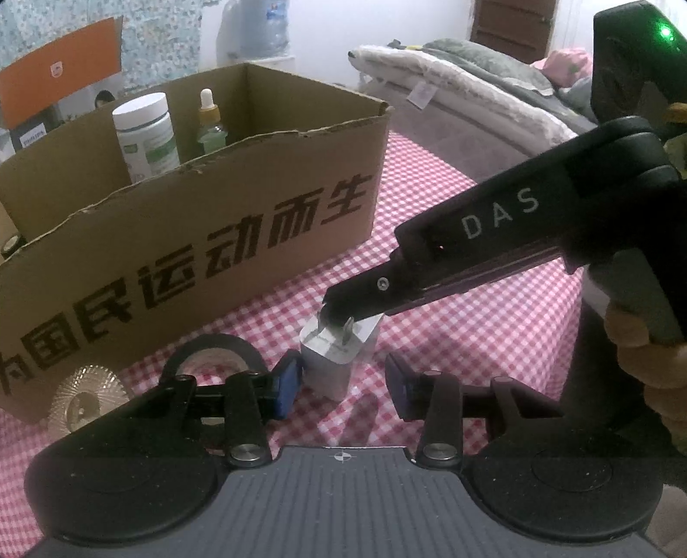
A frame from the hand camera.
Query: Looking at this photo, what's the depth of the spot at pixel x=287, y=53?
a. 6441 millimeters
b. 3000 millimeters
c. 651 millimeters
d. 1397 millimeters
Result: d
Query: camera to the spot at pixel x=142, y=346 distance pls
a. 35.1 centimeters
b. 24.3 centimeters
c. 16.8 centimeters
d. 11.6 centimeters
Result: c
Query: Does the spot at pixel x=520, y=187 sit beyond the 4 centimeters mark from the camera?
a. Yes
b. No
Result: a
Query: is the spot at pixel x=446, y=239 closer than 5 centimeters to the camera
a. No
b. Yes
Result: a
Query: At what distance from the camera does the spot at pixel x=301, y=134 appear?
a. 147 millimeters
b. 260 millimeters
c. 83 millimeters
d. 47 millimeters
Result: a
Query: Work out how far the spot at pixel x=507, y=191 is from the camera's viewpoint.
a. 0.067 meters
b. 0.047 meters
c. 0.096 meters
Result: a
